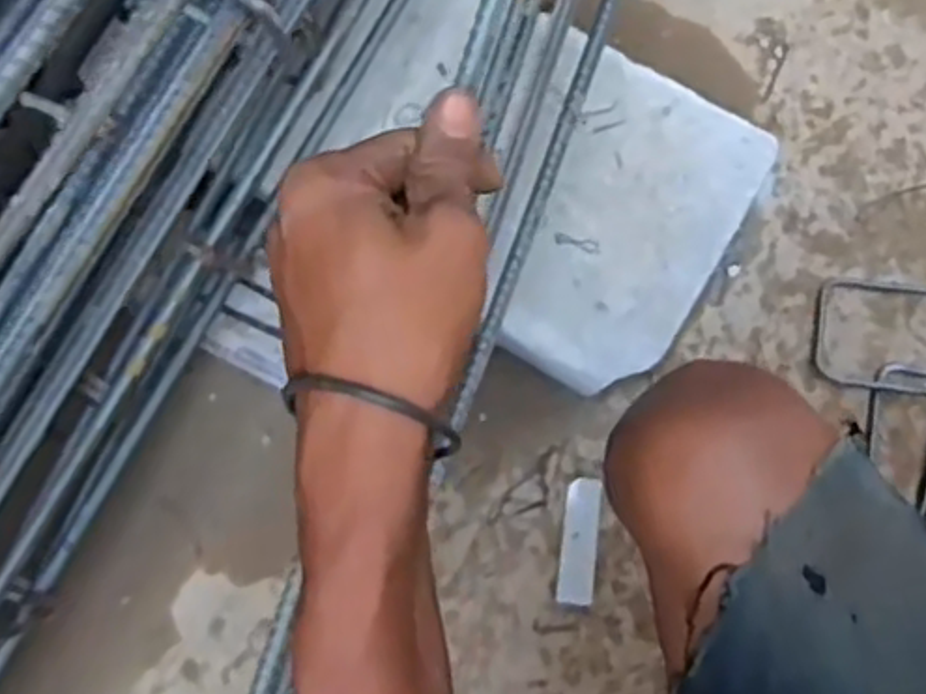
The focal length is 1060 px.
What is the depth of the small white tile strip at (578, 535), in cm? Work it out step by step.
Opposite edges: (587, 478), (573, 609)
Actual size ≈ 8.6 cm
Size in pixels = sqrt((587 - 573)^2 + (609 - 478)^2) = 132 px
Depth = focal length * actual size / size in pixels = 1060 * 8.6 / 132 = 69.1 cm
